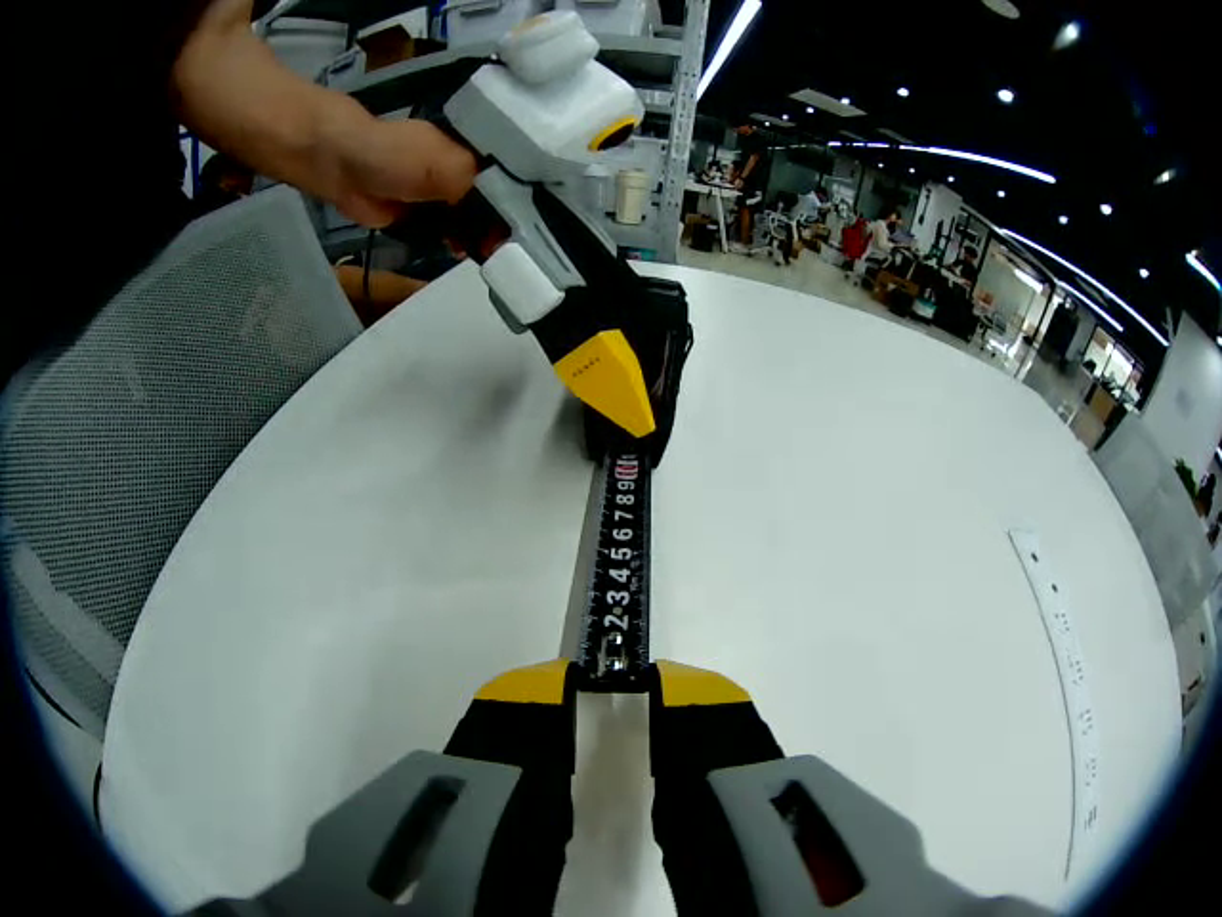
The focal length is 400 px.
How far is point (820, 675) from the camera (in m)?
0.14
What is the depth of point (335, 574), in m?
0.15
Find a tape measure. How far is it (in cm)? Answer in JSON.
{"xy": [613, 644], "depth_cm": 12.1}
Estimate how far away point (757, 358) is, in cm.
33.1
